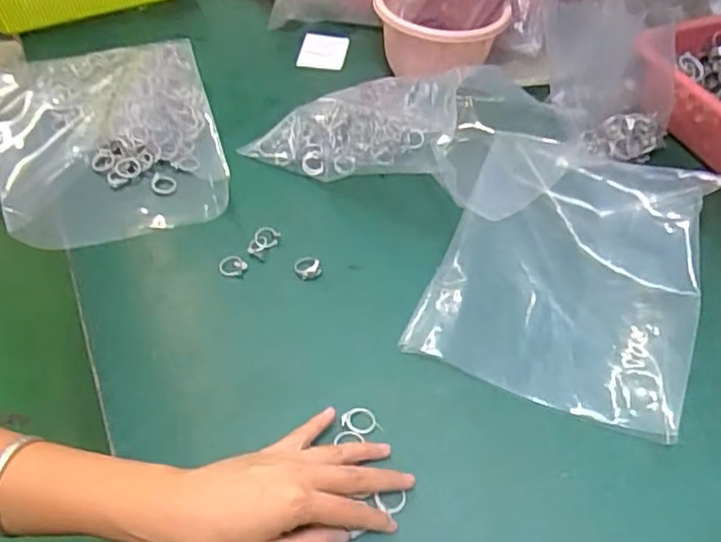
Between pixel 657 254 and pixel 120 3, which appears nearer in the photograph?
pixel 657 254

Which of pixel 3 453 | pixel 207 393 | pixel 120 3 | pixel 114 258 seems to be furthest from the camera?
pixel 120 3

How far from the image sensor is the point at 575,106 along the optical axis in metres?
0.760

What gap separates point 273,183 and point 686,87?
44.7 centimetres

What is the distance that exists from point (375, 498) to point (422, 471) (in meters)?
0.043

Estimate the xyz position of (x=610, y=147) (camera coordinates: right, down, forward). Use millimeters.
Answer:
(260, -127, 681)

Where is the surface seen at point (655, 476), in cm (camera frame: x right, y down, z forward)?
(21.0, 14.7, 45.0)

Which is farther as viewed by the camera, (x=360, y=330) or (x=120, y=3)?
(x=120, y=3)

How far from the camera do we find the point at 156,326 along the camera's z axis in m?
0.521

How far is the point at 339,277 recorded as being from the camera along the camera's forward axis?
565mm

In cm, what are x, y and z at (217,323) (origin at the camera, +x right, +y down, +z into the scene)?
(-11.6, 4.3, 52.5)

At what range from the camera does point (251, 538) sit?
36.1cm

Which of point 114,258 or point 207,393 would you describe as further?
point 114,258

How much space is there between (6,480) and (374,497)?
22.2cm

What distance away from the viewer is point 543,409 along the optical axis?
1.598 ft

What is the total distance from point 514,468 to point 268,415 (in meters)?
0.183

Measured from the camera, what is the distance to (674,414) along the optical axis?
460 mm

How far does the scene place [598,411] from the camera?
483 millimetres

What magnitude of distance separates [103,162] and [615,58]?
53.8cm

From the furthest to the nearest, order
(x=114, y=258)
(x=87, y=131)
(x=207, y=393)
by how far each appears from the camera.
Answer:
(x=87, y=131) → (x=114, y=258) → (x=207, y=393)

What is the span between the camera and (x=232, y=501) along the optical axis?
365mm

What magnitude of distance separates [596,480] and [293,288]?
11.09 inches

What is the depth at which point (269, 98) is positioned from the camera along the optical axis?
2.489 feet
